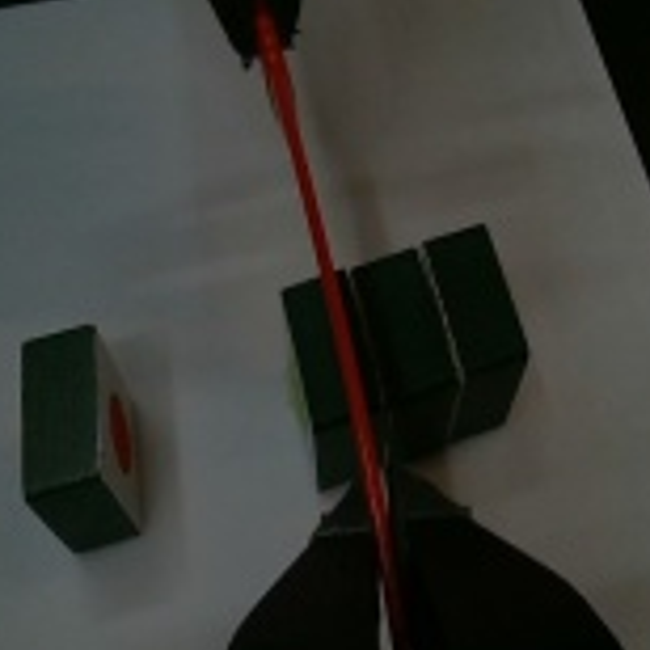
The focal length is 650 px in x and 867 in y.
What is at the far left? A dark green block with a red-spotted pale side
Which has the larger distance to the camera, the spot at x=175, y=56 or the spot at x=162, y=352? the spot at x=175, y=56
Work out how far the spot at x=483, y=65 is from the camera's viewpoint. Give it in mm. 275 mm
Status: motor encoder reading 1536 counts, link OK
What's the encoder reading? 1536 counts
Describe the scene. Four dark green blocks rest on a pale surface in dim light, three of them side by side and one apart on the left. The one on the left shows a pale side with a reddish spot. Black gripper parts appear at the top and bottom, and a thin red strip runs between them across the view.
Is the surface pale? Yes, it's whitish grey.
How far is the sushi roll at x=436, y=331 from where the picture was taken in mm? 180 mm
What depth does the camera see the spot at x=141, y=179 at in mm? 262 mm
